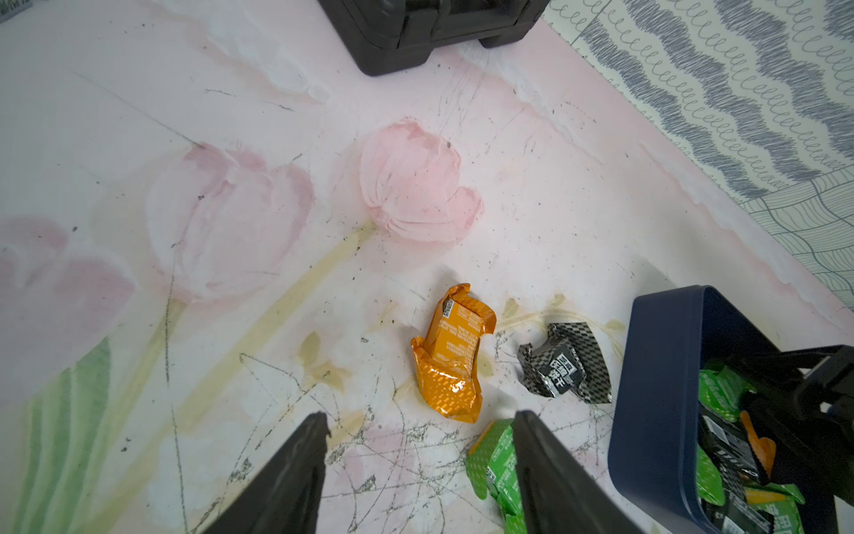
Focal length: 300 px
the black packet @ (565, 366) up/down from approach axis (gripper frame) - down by 8.6 centimeters
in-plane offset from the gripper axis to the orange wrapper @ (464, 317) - right by 3.1 centimeters, then down by 4.2 centimeters
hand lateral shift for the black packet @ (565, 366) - right by 11.2 centimeters
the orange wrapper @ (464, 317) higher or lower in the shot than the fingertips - higher
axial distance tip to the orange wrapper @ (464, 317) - 11.0 centimeters
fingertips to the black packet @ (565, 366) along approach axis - 11.0 centimeters
